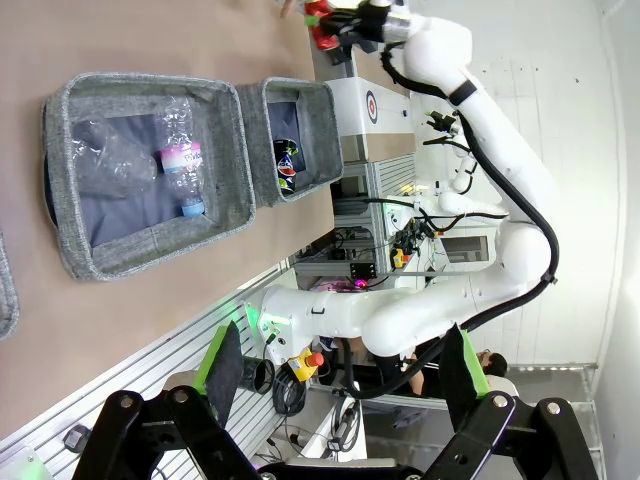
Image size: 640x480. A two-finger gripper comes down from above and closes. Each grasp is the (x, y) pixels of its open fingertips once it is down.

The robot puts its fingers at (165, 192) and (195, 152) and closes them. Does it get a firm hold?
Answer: Yes

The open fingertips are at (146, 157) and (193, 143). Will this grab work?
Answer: Yes

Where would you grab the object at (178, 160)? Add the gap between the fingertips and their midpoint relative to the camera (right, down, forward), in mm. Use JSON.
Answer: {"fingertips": [[163, 130], [167, 193]], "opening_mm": 88, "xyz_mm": [-217, -117, 455]}

